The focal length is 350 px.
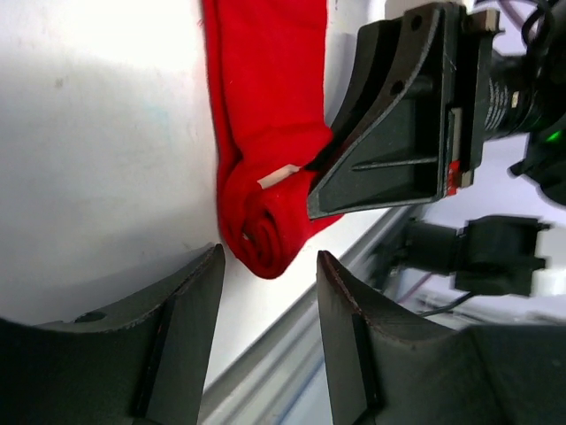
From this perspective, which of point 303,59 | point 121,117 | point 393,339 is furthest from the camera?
point 303,59

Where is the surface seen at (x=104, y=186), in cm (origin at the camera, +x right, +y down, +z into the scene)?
(-5.3, -0.9, 10.4)

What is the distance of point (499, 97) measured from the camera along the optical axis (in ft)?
0.662

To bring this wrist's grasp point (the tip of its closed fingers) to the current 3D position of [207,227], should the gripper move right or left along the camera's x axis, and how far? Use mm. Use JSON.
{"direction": "left", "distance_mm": 25}

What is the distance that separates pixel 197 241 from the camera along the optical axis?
0.469 feet

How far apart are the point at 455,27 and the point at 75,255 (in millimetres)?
195

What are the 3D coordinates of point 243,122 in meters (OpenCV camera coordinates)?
(-0.015, -0.037, 0.139)

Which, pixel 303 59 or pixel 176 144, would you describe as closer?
pixel 176 144

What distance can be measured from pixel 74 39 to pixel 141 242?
6.3cm

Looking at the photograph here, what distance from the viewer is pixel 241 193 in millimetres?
145

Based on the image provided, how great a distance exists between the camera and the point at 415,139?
7.66 inches

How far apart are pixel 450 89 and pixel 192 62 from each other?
0.133 metres

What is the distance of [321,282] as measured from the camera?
0.424 ft

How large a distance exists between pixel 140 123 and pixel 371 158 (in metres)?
0.121

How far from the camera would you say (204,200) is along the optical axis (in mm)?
142

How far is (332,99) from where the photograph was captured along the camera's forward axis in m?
0.221

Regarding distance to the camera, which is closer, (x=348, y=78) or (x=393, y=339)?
(x=393, y=339)

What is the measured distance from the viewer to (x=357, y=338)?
6.7 cm

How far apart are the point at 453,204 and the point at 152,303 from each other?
0.693 m

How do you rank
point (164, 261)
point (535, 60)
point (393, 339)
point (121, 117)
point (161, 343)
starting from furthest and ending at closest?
point (535, 60)
point (164, 261)
point (121, 117)
point (161, 343)
point (393, 339)

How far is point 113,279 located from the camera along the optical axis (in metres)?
0.113

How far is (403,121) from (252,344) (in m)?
0.150

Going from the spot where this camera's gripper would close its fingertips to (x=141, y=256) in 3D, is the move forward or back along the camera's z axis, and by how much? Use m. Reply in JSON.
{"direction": "back", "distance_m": 0.029}

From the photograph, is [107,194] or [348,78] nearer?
[107,194]

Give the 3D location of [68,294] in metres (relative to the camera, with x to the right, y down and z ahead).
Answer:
(-0.063, 0.023, 0.101)

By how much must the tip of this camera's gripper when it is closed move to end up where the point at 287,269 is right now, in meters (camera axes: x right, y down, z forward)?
(0.010, 0.016, 0.067)

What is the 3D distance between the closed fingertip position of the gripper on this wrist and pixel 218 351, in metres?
0.060
